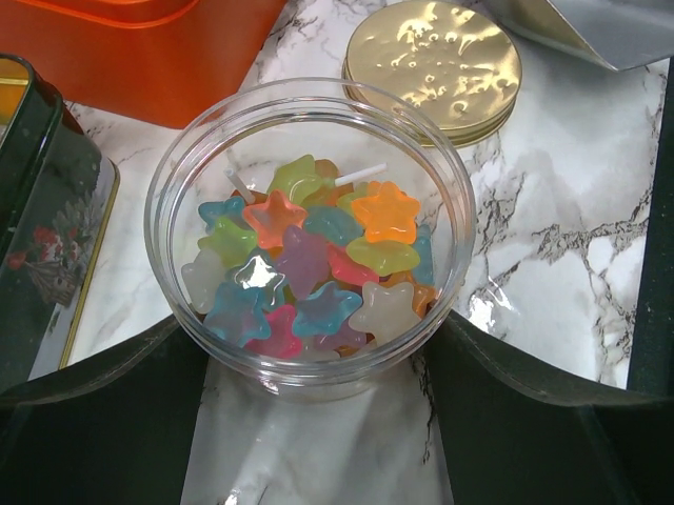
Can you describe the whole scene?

A clear round container filled with colourful, translucent star-shaped pieces sits between two dark gripper fingers on a white marble-patterned surface. Behind it are a shiny gold lid and part of an orange container, with a silvery metallic object at the top right. A dark tin with a floral picture stands on the left.

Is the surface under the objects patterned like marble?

Yes, it is white with grey marble-like veins.

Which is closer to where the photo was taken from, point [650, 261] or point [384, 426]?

Point [384, 426] is closer.

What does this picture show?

It shows a clear round container of colourful star-shaped pieces between two dark gripper fingers, with other containers and a gold lid around it.

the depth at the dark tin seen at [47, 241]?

Its depth is about 0.135m.

